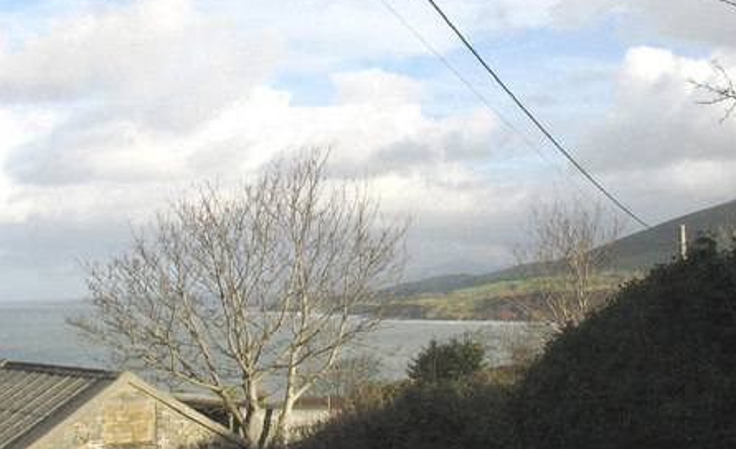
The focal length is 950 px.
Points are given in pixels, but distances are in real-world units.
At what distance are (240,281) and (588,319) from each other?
15205mm

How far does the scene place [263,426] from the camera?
2360cm

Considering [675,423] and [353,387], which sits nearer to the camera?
[675,423]

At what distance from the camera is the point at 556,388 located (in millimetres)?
8089

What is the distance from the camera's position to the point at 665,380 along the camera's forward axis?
713 cm

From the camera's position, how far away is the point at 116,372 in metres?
21.0

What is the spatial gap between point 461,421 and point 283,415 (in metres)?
13.5

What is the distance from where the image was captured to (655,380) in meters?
7.17

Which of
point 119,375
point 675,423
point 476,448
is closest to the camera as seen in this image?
point 675,423

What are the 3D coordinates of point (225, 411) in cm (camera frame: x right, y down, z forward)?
(-358, 470, 2362)

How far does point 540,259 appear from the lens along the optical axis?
36840mm

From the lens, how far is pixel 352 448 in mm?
10909

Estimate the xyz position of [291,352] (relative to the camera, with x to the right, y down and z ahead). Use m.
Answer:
(-1.87, 3.11, 23.00)

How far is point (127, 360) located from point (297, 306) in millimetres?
4424

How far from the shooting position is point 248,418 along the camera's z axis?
2326 centimetres

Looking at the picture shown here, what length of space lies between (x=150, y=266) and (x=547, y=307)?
1763 centimetres

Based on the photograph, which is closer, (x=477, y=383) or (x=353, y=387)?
(x=477, y=383)

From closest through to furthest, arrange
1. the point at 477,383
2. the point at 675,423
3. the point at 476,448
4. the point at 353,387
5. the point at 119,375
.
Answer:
the point at 675,423, the point at 476,448, the point at 477,383, the point at 119,375, the point at 353,387

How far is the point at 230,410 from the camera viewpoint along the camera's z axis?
2292cm

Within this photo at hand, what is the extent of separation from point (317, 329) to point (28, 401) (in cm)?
697

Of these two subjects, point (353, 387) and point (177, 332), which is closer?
point (177, 332)

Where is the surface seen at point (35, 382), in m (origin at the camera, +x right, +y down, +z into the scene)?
(-8.17, 3.87, 22.93)

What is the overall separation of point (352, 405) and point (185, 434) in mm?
6828
